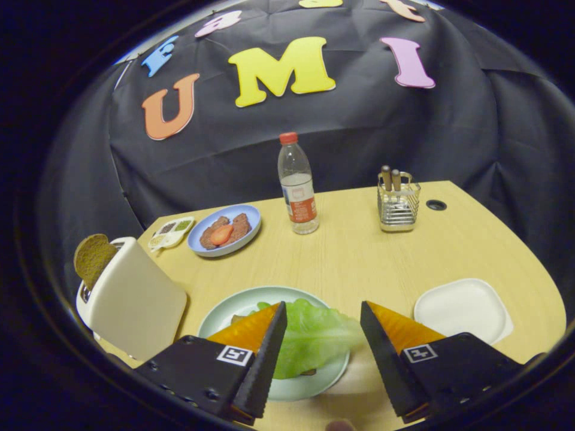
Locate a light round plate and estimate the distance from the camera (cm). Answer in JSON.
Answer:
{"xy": [235, 306], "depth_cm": 26.2}

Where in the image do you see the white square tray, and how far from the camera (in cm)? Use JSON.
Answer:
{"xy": [463, 310], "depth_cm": 14.6}

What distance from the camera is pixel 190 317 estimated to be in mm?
264

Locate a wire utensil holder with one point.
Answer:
[398,200]

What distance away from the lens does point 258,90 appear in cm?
55.3

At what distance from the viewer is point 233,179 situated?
0.735 m

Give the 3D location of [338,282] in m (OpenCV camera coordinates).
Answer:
(0.078, 0.124, 0.282)

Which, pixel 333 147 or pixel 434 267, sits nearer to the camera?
pixel 434 267

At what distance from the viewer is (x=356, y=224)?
412mm

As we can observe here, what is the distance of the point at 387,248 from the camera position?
0.321 metres

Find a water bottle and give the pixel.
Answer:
[297,185]

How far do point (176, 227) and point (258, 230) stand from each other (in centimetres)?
32.3

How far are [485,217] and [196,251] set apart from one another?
2.347ft

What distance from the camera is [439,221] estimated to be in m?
0.339

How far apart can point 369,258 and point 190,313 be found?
0.352 metres

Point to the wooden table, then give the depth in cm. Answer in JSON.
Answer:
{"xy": [367, 257], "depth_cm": 31.5}

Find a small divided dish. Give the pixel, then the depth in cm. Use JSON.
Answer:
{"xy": [171, 232], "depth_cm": 54.4}

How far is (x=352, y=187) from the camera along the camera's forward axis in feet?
2.303

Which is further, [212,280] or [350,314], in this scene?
[212,280]

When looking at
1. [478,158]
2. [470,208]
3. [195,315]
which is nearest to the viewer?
[195,315]

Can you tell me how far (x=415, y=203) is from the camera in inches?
11.88

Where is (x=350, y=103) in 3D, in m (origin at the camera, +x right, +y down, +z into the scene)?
(0.192, -0.447, 0.532)

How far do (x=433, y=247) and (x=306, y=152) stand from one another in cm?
53.5
